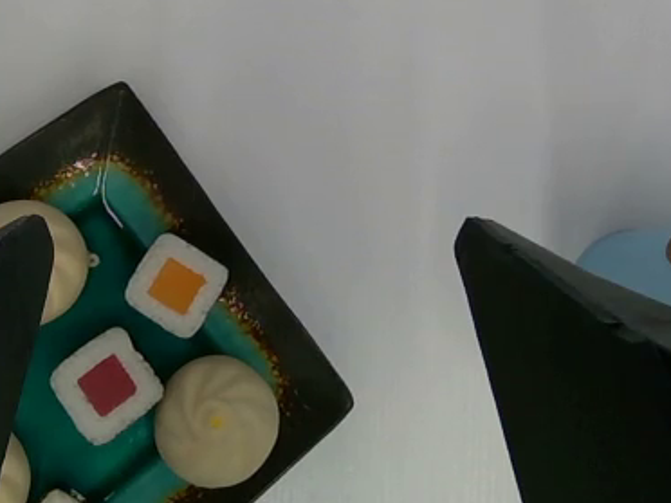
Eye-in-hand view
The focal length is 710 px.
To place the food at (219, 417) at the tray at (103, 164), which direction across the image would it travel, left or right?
left
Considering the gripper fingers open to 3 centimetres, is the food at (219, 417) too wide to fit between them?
yes
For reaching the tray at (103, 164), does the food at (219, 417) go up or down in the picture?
up
